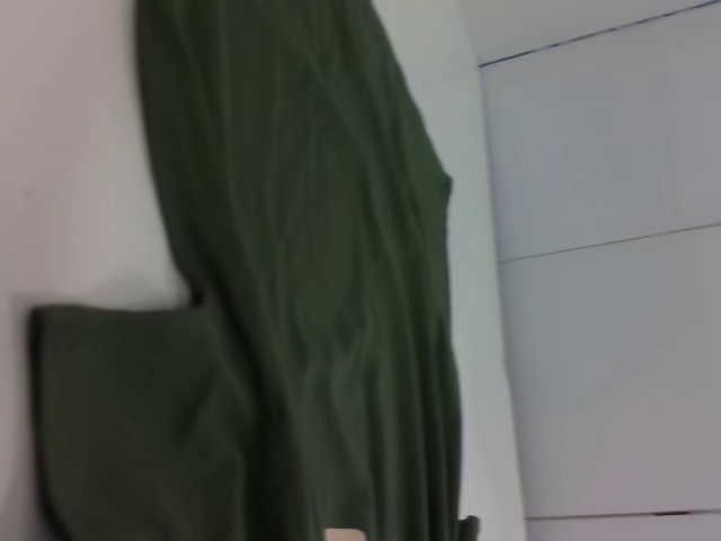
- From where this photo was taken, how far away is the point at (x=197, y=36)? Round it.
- 0.30 m.
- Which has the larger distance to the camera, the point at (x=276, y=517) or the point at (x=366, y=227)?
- The point at (x=366, y=227).
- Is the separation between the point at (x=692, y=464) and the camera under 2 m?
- Yes.
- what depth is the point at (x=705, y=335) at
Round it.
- 0.90 m.
